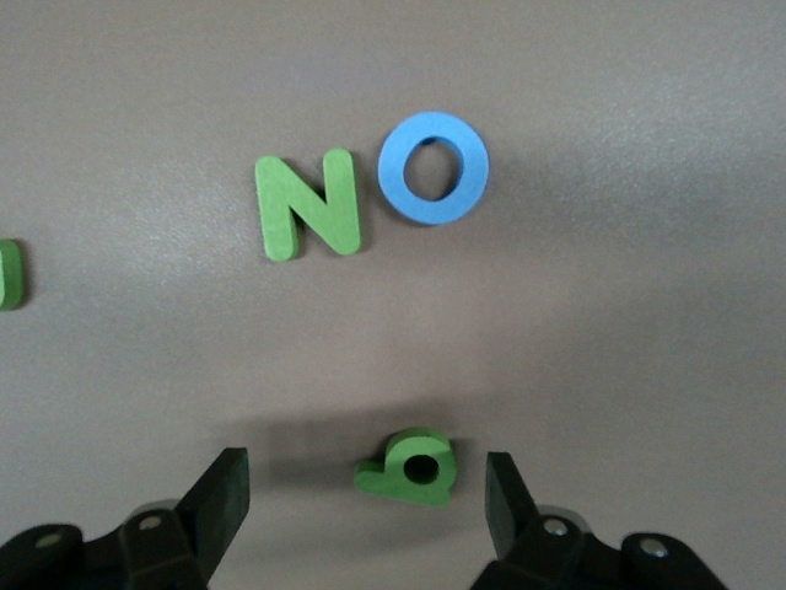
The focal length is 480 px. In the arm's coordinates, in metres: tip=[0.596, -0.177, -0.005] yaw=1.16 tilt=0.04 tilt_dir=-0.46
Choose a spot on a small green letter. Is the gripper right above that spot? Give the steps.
Small green letter: at (410, 465)
Spot straight below the gripper: (366, 480)
Offset right in the picture ≈ 0.015 m
Offset up in the picture ≈ 0.005 m
Picture right, in the arm's axes = (cos(yaw), sin(yaw)) = (cos(1.16), sin(1.16)) = (0.399, 0.917)
Picture up, in the arm's axes = (-sin(yaw), cos(yaw)) = (-0.917, 0.399)
Move = offset right × picture right + offset up × picture up = 0.015 × (0.399, 0.917) + 0.005 × (-0.917, 0.399) = (0.001, 0.016) m
New position = tip + move = (0.596, -0.177) + (0.001, 0.016) = (0.597, -0.161) m
Length of the move = √(0.001² + 0.016²) = 0.016 m
Lined up (within 0.02 m)? 0.016 < 0.02, so yes
